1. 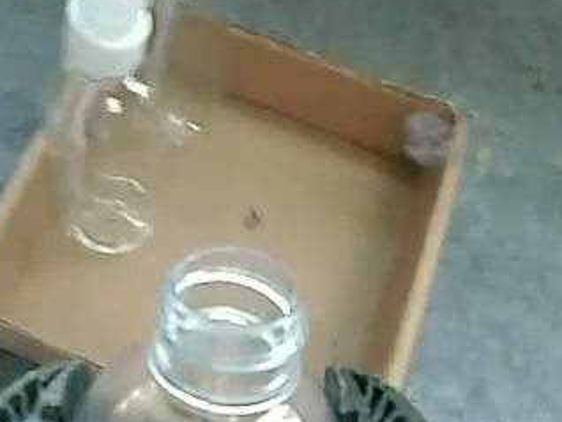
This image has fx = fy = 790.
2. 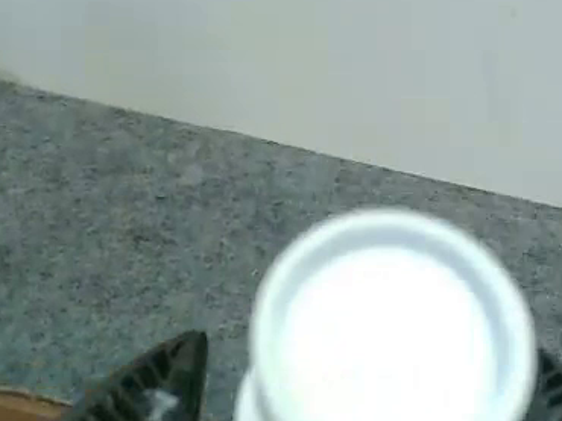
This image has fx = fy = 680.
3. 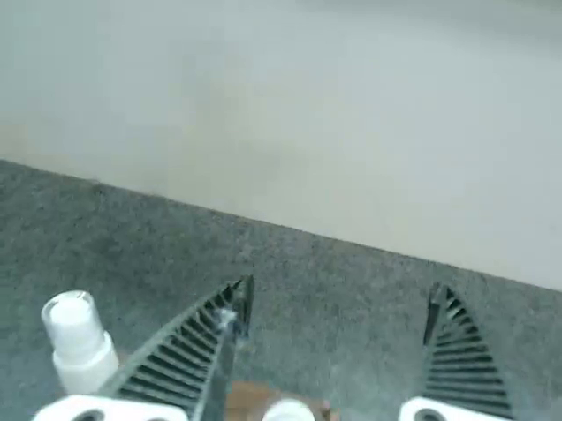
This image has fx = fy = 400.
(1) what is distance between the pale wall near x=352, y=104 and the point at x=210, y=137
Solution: around 11 centimeters
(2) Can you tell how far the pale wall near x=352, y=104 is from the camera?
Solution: around 26 centimeters
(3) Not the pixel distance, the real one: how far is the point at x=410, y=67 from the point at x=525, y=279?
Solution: around 23 centimeters
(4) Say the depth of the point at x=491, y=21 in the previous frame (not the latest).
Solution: around 24 centimeters
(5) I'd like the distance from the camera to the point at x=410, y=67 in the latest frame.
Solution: around 23 centimeters
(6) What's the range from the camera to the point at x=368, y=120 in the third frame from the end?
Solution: around 35 centimeters
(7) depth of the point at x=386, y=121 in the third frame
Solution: around 26 centimeters
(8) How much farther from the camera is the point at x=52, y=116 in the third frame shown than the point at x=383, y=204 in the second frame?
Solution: 6 centimeters
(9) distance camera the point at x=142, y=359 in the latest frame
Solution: around 9 centimeters
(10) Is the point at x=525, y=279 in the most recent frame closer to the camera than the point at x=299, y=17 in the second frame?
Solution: nope
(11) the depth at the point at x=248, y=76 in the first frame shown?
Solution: around 35 centimeters
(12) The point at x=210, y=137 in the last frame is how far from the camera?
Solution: around 31 centimeters
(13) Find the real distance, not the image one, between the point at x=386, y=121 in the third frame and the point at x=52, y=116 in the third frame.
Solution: around 27 centimeters
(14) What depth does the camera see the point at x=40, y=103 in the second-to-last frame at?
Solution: around 29 centimeters
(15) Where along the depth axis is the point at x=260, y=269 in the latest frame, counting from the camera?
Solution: around 34 centimeters
